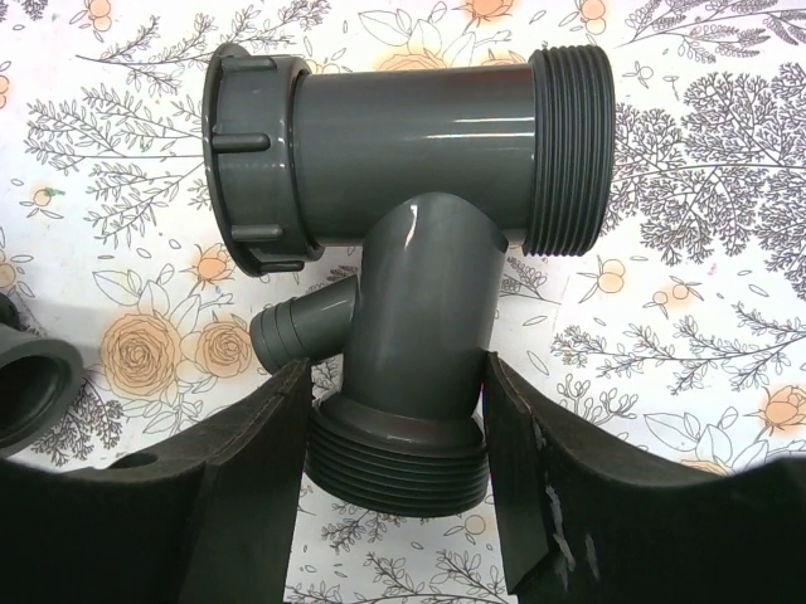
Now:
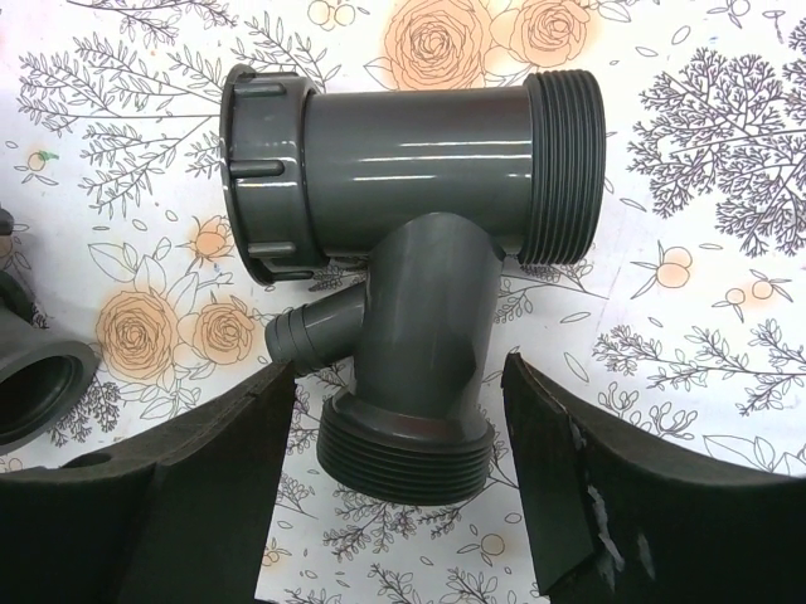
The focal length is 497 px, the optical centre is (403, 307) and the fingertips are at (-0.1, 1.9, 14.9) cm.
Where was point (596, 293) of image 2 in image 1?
[550, 300]
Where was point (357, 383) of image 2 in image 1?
[344, 383]
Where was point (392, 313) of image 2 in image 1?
[385, 303]
